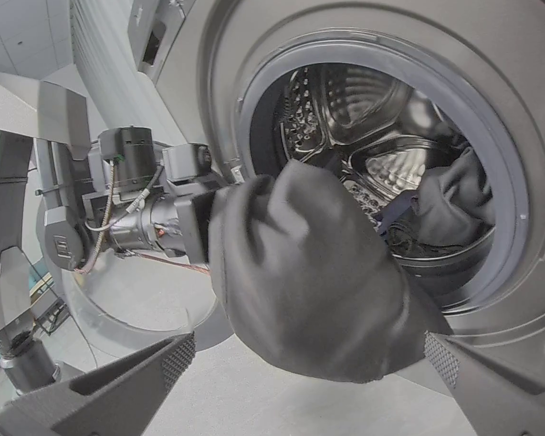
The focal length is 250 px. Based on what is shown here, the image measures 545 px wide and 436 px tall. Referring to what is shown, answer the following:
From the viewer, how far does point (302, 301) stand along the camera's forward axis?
0.438ft

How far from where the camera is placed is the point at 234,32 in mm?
199

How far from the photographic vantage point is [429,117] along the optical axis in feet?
1.17

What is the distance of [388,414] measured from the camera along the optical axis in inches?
15.53

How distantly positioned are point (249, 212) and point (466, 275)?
0.23 meters

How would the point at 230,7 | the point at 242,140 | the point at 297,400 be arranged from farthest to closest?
the point at 297,400 > the point at 242,140 > the point at 230,7

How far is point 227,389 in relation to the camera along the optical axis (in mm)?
656

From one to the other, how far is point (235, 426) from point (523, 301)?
700mm

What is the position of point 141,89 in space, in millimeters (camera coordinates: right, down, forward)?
(-987, -925, 1606)

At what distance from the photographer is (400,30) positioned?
0.360 feet

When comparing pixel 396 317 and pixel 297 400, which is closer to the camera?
pixel 396 317

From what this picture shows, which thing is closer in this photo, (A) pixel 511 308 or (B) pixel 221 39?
(A) pixel 511 308

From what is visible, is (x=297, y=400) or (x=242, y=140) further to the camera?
(x=297, y=400)

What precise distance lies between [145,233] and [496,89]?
27.0 cm

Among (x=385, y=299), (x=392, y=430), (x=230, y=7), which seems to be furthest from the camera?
(x=392, y=430)

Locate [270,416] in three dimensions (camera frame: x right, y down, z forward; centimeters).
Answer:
(-1.9, 49.8, 52.6)

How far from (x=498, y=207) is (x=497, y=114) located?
6.3 cm

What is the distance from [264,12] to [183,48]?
0.444ft

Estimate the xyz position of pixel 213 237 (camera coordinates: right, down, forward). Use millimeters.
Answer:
(-38, 12, 160)

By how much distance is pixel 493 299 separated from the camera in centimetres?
16.9

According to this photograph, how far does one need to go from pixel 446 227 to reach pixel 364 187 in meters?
0.31

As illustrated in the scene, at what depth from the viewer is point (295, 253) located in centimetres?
13.1

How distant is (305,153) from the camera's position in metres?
0.58
